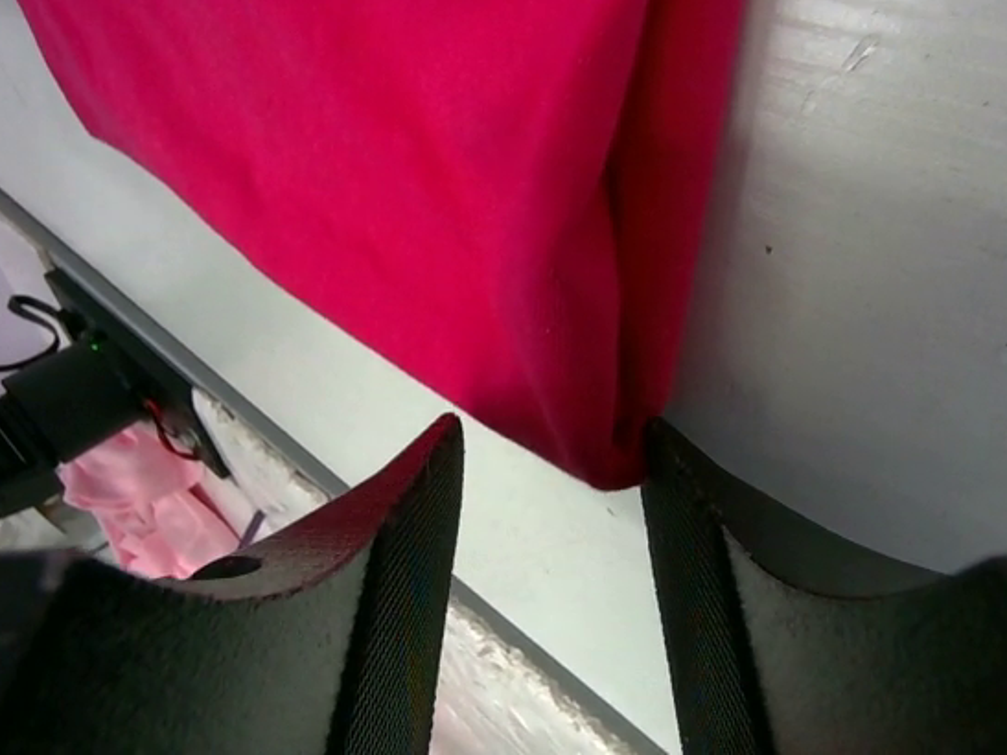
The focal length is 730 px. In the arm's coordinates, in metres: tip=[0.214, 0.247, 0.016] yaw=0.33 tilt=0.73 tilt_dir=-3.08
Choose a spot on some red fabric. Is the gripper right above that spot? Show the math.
Red fabric: at (439, 91)
Going straight down, the gripper lands at: (554, 411)
Error right in the image ≈ -0.018 m
Error up in the image ≈ 0.064 m
Image right, in the arm's axes = (cos(yaw), sin(yaw)) = (cos(0.33), sin(0.33)) = (0.946, 0.324)
Image up, in the arm's axes = (-sin(yaw), cos(yaw)) = (-0.324, 0.946)
Move = error right × image right + error up × image up = -0.018 × (0.946, 0.324) + 0.064 × (-0.324, 0.946) = (-0.038, 0.055) m
Goal = tip + move = (0.214, 0.247) + (-0.038, 0.055) = (0.176, 0.302) m
Distance to move = √((-0.038)² + 0.055²) = 0.067 m
Lined up (within 0.02 m)? 0.067 ≥ 0.02, so no
